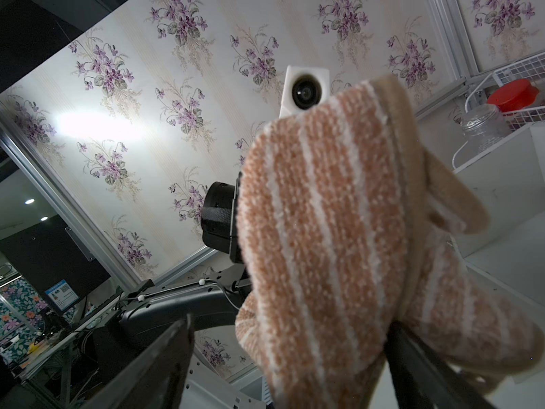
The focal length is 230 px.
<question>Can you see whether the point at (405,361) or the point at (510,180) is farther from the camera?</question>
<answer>point at (510,180)</answer>
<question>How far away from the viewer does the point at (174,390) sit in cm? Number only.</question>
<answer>8.5</answer>
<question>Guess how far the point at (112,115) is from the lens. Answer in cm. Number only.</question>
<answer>55.0</answer>
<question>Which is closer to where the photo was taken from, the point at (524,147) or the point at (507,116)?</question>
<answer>point at (524,147)</answer>
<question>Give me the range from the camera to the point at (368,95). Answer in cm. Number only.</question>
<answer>7.4</answer>
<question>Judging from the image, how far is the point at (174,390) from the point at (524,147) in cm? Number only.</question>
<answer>42.3</answer>
